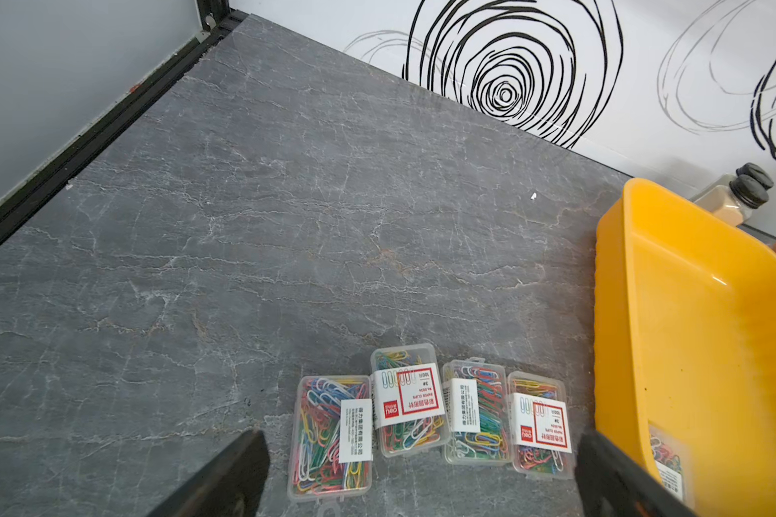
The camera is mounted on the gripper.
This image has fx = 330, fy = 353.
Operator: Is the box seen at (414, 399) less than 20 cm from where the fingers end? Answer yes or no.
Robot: Yes.
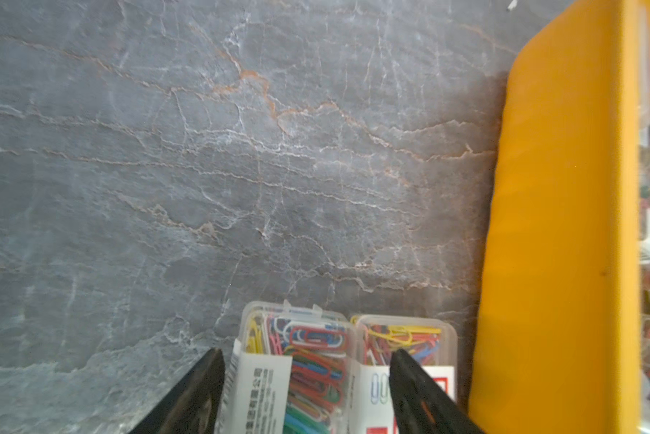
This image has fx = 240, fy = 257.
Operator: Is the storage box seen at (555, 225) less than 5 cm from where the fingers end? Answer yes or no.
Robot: No.
